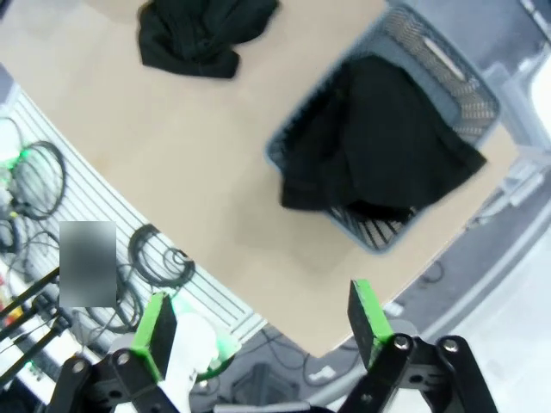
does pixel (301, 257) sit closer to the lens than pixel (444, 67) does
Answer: No
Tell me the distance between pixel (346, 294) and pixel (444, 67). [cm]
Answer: Straight line: 44.2 centimetres.
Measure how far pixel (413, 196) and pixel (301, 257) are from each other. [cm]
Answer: Approximately 25.4 centimetres.
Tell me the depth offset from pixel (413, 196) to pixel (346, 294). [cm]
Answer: 20.5 centimetres.
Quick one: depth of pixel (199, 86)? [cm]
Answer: I'd estimate 50.6 centimetres.
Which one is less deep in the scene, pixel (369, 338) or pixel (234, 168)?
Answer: Pretty sure it's pixel (369, 338).
